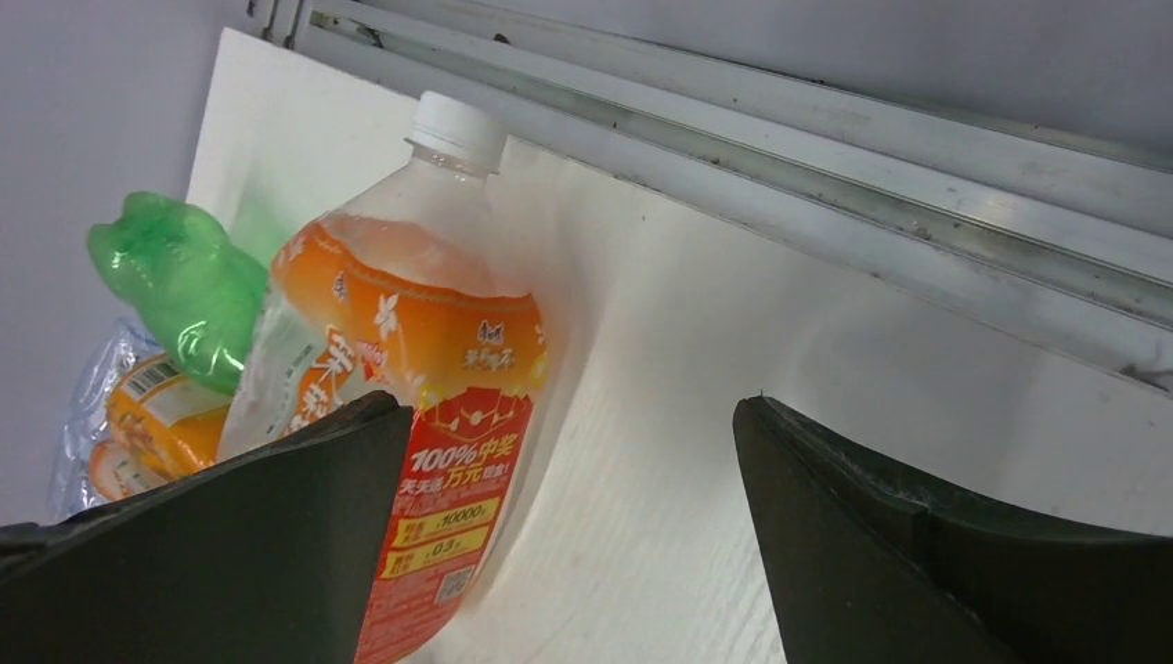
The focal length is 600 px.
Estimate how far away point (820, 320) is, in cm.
16.7
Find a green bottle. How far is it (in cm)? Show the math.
Location: (173, 269)
Edges: (146, 325), (229, 242)
Apparent size = √((229 - 146)² + (325 - 242)²) = 117 px
Physical size ≈ 5.8 cm
Distance = focal length × physical size / apparent size = 600 × 5.8 / 117 = 29.7 cm
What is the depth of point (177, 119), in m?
0.382
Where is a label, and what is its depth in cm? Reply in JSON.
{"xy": [165, 411], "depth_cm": 28.3}
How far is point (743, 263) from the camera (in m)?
0.181
